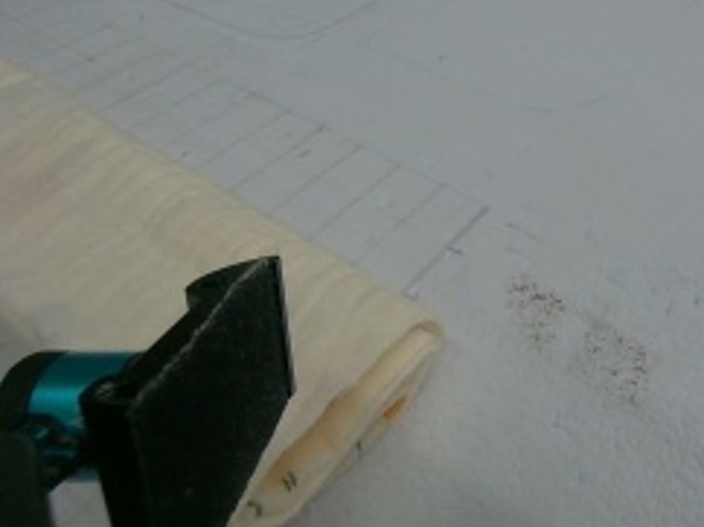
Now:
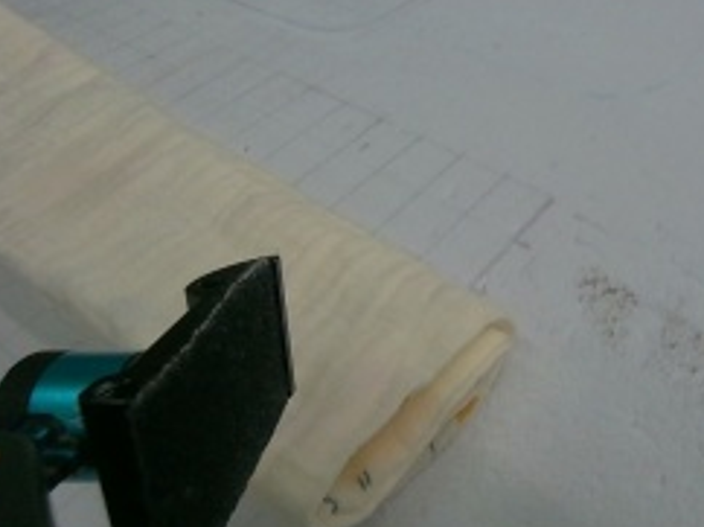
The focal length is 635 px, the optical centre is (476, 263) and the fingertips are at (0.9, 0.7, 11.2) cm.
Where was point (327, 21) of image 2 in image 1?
[272, 29]
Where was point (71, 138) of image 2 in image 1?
out of view
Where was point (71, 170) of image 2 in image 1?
out of view
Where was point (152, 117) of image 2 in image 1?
[86, 122]
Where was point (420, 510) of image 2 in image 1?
[344, 510]
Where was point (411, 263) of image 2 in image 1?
[343, 268]
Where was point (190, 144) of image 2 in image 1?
[125, 148]
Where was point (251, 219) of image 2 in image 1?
[182, 225]
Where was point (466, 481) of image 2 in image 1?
[391, 481]
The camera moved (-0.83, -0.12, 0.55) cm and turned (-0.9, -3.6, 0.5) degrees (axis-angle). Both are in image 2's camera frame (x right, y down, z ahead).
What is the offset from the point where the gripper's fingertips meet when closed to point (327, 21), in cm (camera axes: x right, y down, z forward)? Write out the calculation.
Match in image 1: (272, 29)
Lens distortion: small
With the camera's turn undone = (272, 29) rotated by (0.9, 3.6, -0.5) degrees = (312, 24)
Parallax in x = 312 − 327 = -15 px
Pixels from centre = 312 − 476 = -164 px
Depth = (focal length × move right − pixels from centre × move ahead) / parallax = (635 × (-0.83) − (-164) × 0.55) / (-15) = (-527.05 − (-90.2)) / (-15) = -436.85 / (-15) = 29.1 cm
Right of the camera = (x − centre x) × depth / focal length = (327 − 476) × 29.1 / 635 = -6.8 cm
Down from the camera = (y − centre y) × depth / focal length = (21 − 263) × 29.1 / 635 = -11.1 cm
Offset = (right, down, depth) − fingertips = (-6.8, -11.1, 29.1) − (0.9, 0.7, 11.2) = (-7.7, -11.8, 17.9) cm
Between the fingers? no
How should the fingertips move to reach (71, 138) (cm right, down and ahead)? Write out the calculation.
Match in image 1: out of view, so can't triangulate
Estimated depth ≈ 20.3 cm
Right of the camera ≈ -13.1 cm
Down from the camera ≈ -4.1 cm
Offset = (right, down, depth) − fingertips = (-13.1, -4.1, 20.3) − (0.9, 0.7, 11.2) = (-14.0, -4.8, 9.1) cm
Between the fingers? no
